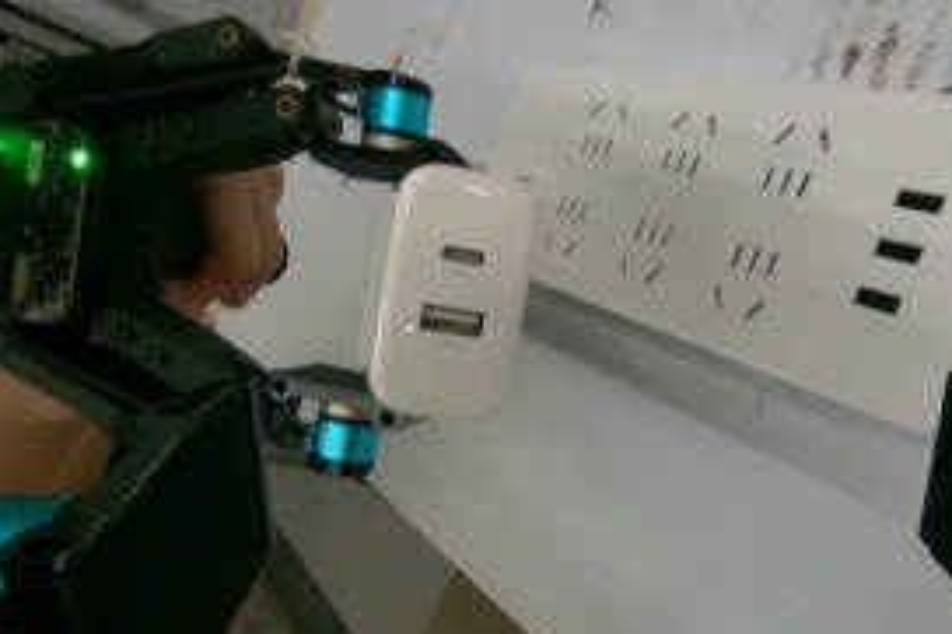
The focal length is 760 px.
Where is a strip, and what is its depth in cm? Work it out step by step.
Position in the image: (824, 243)
Edges: (777, 375), (801, 89)
Size in the image = √((801 − 777)² + (375 − 89)²) = 287 px
True size ≈ 8.8 cm
Distance = focal length × true size ÷ size in the image = 760 × 8.8 ÷ 287 = 23.3 cm
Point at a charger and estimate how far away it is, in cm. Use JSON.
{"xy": [449, 295], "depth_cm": 14.2}
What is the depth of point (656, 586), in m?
0.266
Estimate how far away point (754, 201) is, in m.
0.234
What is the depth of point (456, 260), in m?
0.142
